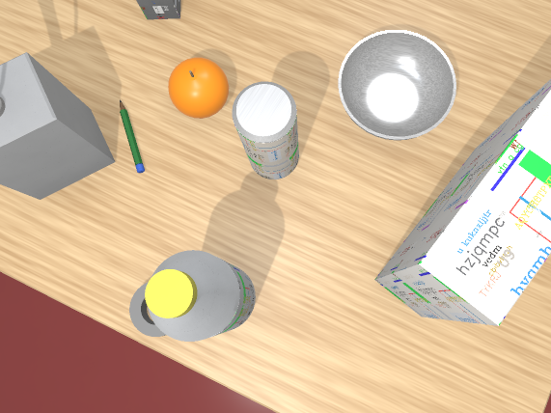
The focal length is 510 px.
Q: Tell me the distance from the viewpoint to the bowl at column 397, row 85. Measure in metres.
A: About 0.546 metres from the camera.
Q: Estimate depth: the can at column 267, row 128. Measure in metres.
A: 0.409 metres or so.
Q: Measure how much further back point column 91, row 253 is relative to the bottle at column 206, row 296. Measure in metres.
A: That's about 0.190 metres.
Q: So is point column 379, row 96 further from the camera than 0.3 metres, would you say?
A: yes
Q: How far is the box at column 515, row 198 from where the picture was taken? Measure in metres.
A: Its depth is about 0.310 metres.
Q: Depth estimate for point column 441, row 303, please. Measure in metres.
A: It's about 0.365 metres away.
